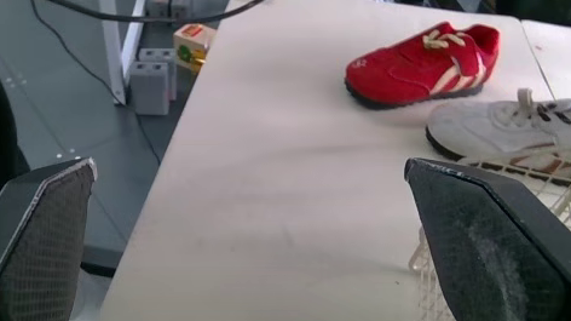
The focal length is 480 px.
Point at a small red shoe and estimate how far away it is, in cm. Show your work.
Pixel: (444, 63)
Edges: (346, 76), (497, 53)
Size in pixels = sqrt((497 - 346)**2 + (76 - 53)**2) = 153 px
Real size ~ 15.5 cm
Distance from the camera = focal length * real size / size in pixels = 480 * 15.5 / 153 = 48.6 cm
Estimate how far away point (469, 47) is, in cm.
46.5
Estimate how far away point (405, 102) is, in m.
0.478
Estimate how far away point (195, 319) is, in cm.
32.2
